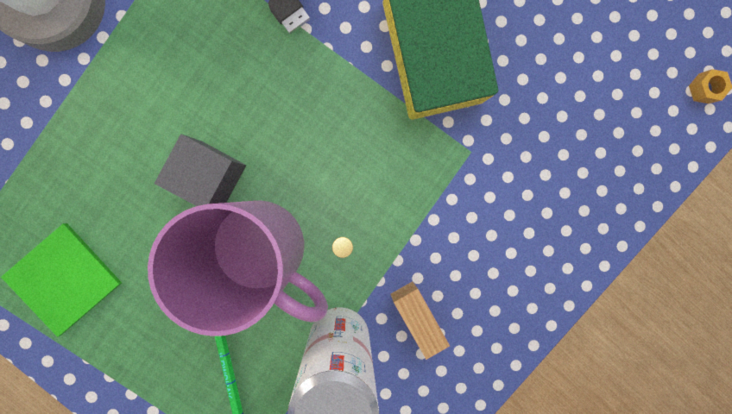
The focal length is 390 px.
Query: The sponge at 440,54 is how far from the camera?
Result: 0.314 metres, roughly.
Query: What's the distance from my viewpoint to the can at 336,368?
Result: 0.227 metres or so.
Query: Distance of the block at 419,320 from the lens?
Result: The camera is 0.330 metres from the block at 419,320.
